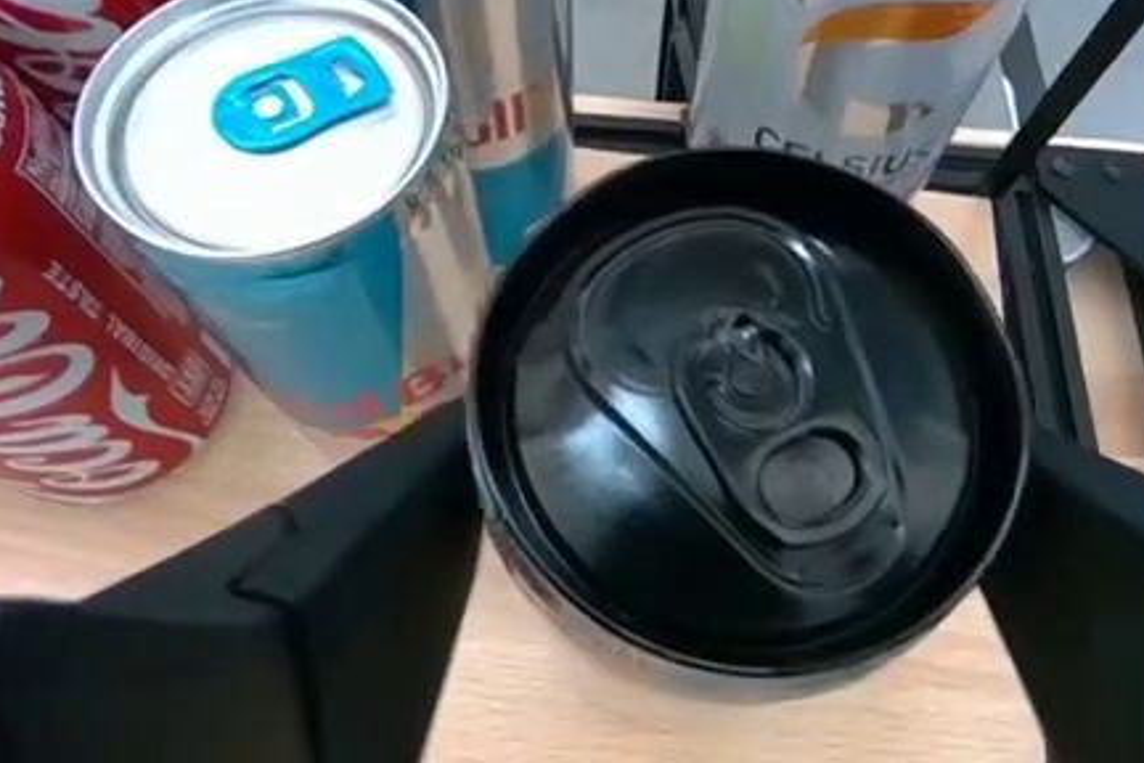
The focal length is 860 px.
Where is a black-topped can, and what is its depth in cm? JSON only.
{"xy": [753, 419], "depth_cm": 8.6}
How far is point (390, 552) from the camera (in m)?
0.08
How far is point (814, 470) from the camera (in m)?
0.09
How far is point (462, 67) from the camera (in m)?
0.17
